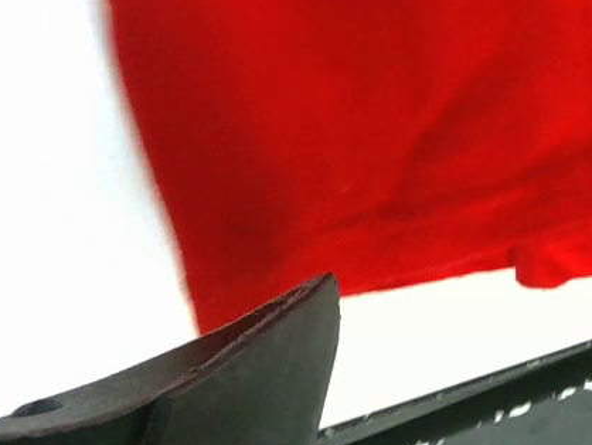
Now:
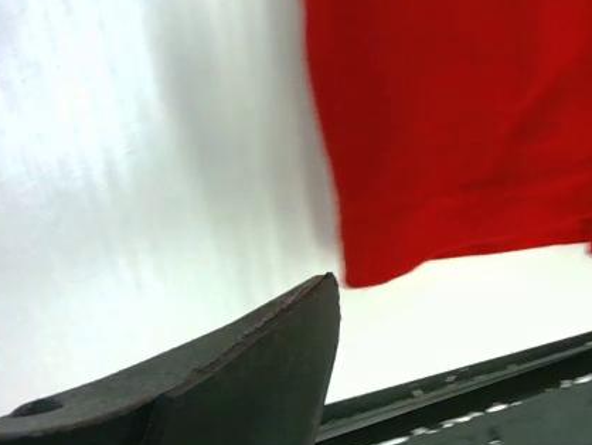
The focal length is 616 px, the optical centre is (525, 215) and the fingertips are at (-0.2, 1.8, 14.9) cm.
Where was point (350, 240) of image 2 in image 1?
[201, 295]
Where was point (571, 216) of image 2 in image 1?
[494, 243]
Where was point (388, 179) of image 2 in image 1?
[253, 217]
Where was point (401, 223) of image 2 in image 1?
[276, 266]
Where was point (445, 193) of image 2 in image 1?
[331, 228]
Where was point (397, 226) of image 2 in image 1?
[270, 270]
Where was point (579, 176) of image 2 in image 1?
[500, 199]
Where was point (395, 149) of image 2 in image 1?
[259, 182]
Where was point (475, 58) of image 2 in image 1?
[356, 68]
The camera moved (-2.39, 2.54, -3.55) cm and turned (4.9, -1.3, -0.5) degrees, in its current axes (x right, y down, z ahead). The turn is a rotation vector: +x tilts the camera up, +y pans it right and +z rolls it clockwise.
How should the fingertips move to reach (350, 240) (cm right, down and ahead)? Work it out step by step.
Match in image 1: (201, 295)
Lens distortion: small
Corrected for the turn = (201, 295) rotated by (-4.9, 1.3, 0.5) degrees = (213, 345)
Shift in x = 213 - 350 = -137 px
Pixels from centre = 213 - 525 = -312 px
Depth = (focal length * move right - pixels from centre * move ahead) / shift = (616 * (-2.39) - (-312) * (-3.55)) / (-137) = (-1472.24 - 1107.6) / (-137) = -2579.84 / (-137) = 18.8 cm
Right of the camera = (x - centre x) * depth / focal length = (350 - 525) * 18.8 / 616 = -5.3 cm
Down from the camera = (y - centre y) * depth / focal length = (240 - 215) * 18.8 / 616 = 0.8 cm
From the fingertips = (right, down, depth) - fingertips = (-5.3, 0.8, 18.8) - (-0.2, 1.8, 14.9) = (-5.1, -1.0, 3.9) cm
Between the fingers? no
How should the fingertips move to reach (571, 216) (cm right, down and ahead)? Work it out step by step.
Match in image 1: (494, 243)
Lens distortion: small
Corrected for the turn = (494, 243) rotated by (-4.9, 1.3, 0.5) degrees = (507, 296)
Shift in y = 296 - 216 = 80 px
Pixels from centre = 296 - 215 = 81 px
Depth = (focal length * move down - pixels from centre * move ahead) / shift = (616 * 2.54 - 81 * (-3.55)) / 80 = (1564.64 - (-287.55)) / 80 = 1852.19 / 80 = 23.2 cm
Right of the camera = (x - centre x) * depth / focal length = (571 - 525) * 23.2 / 616 = 1.7 cm
Down from the camera = (y - centre y) * depth / focal length = (216 - 215) * 23.2 / 616 = 0.0 cm
From the fingertips = (right, down, depth) - fingertips = (1.7, 0.0, 23.2) - (-0.2, 1.8, 14.9) = (1.9, -1.8, 8.3) cm
Between the fingers? no
